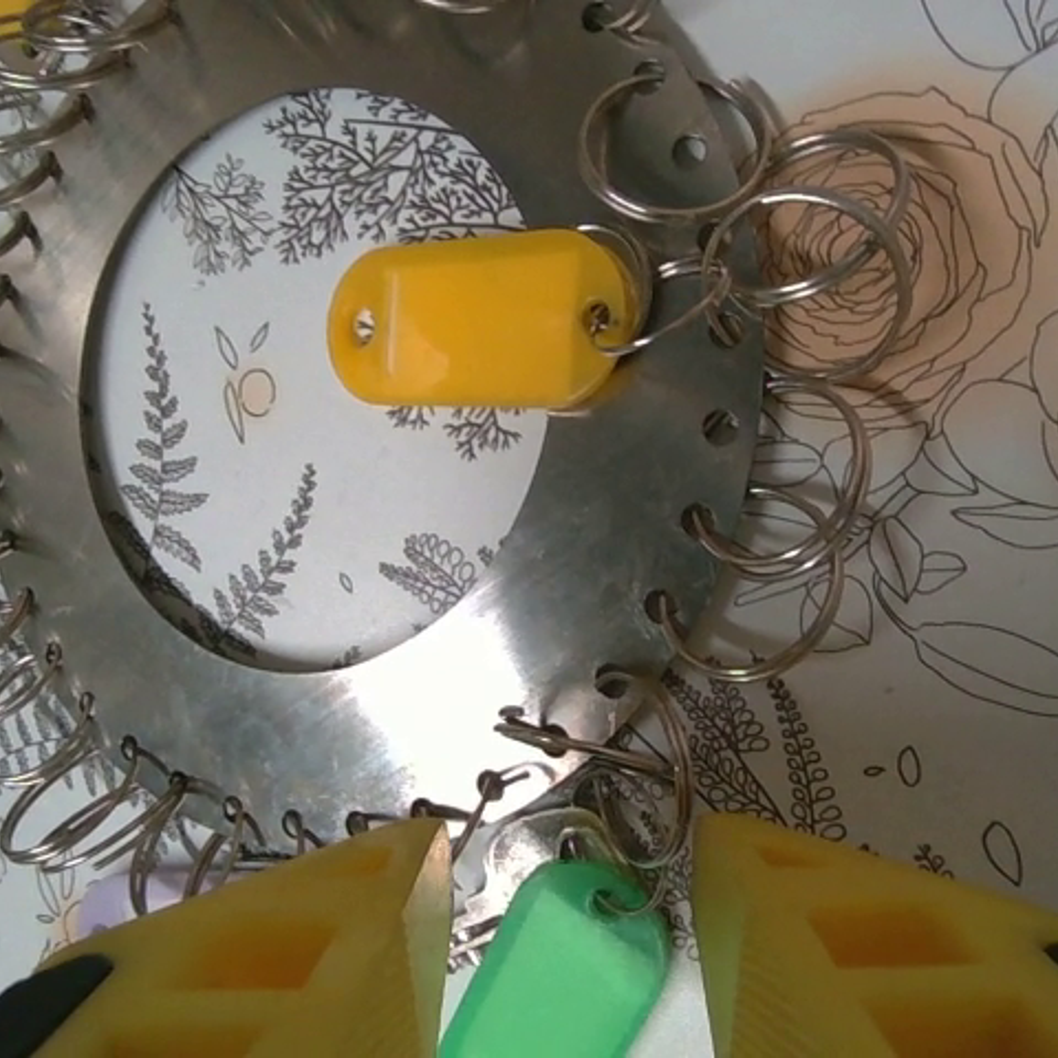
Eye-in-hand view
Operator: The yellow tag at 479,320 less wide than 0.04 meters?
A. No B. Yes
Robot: B
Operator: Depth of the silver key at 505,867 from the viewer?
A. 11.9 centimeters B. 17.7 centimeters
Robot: A
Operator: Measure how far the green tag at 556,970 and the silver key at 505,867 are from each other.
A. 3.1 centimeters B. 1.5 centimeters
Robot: B
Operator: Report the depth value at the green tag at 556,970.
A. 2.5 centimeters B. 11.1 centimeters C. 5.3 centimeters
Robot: B
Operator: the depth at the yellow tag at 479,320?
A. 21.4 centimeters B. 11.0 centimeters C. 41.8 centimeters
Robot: B
